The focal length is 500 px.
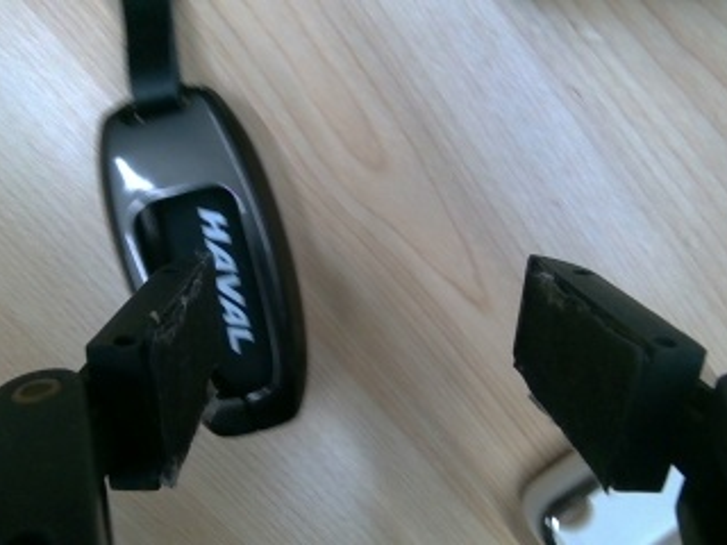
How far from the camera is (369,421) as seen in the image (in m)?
0.145

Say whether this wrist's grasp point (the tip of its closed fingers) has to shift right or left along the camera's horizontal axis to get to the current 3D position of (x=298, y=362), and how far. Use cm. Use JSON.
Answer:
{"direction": "left", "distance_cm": 1.8}

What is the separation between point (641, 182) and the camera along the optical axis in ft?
0.462

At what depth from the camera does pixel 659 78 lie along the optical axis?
5.33 inches

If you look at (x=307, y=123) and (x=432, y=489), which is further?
(x=432, y=489)

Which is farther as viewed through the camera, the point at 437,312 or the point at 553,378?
the point at 437,312

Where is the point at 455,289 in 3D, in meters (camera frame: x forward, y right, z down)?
(0.141, 0.026, 0.005)

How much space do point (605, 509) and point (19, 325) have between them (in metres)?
0.172

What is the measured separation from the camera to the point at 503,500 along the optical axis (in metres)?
0.155

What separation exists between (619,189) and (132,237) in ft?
0.421

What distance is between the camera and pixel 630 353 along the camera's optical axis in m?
0.070

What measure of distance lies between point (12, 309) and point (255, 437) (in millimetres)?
76

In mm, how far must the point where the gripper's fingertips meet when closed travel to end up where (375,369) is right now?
37

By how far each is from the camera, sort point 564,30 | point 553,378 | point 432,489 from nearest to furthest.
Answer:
point 553,378, point 564,30, point 432,489

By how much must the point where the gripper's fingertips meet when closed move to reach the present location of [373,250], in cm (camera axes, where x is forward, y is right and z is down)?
(2.4, 0.2, -1.2)

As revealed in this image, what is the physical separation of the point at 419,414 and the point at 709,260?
9.4 cm

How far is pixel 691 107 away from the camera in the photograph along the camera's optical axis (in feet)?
0.453

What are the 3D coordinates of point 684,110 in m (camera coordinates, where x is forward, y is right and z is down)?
(0.138, 0.086, -0.044)

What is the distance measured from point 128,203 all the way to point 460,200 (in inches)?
3.33

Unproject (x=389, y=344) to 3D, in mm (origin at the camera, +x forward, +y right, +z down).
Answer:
(142, 7, 20)

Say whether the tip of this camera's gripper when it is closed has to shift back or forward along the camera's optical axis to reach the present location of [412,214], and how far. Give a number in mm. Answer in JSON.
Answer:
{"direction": "forward", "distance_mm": 23}

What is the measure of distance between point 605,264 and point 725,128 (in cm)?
4.8

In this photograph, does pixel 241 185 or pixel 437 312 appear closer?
pixel 241 185

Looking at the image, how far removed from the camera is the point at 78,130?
12.1 centimetres

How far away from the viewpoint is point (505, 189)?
0.137 m

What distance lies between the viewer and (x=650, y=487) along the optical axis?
7.3 centimetres

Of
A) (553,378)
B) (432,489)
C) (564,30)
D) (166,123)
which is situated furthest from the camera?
(432,489)
